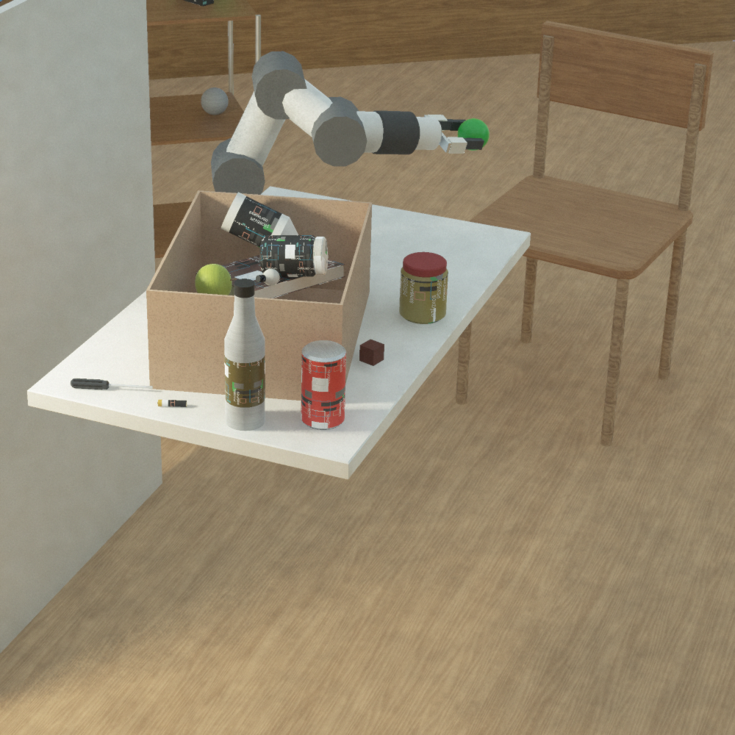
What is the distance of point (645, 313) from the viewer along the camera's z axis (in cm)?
477.9

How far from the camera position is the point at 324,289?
3.090 meters

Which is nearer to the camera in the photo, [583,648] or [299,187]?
[583,648]

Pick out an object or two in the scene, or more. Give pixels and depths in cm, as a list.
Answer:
- bulb (269, 277): 281.1 cm
- battery (172, 403): 271.0 cm

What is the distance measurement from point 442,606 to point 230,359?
44.85 inches

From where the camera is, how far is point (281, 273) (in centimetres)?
284.3

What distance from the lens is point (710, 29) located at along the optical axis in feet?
22.582

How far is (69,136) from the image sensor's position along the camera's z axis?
326.2 centimetres

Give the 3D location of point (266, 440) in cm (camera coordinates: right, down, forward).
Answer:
(-15.0, 10.9, 263.4)

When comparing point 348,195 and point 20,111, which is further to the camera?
point 348,195

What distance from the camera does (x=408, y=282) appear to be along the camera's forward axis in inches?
116.38

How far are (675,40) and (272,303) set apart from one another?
4552mm

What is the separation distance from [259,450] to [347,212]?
1.836 feet

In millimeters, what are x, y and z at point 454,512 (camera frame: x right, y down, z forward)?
(191, 318, 3882)

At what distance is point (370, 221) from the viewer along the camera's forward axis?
3.011m

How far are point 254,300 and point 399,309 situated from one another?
0.404 meters

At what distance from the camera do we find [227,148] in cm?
311.4

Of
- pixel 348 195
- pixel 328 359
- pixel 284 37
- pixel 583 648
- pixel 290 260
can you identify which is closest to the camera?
pixel 328 359
